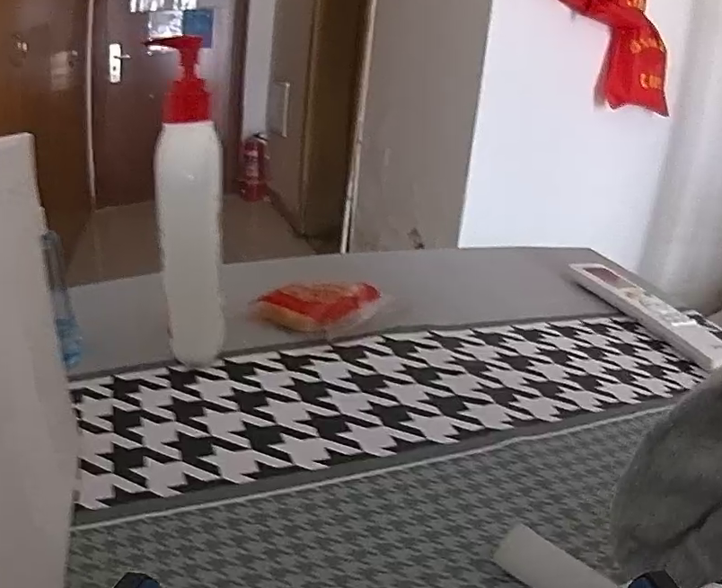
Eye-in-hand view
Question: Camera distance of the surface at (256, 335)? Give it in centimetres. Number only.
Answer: 37.7

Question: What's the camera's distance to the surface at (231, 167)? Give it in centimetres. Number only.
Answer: 378.3

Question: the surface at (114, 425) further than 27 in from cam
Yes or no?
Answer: No

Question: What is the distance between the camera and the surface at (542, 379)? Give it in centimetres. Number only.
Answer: 35.0

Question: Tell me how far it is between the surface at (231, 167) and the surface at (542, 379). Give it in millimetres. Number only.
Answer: 3713

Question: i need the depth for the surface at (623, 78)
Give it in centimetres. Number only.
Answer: 133.8

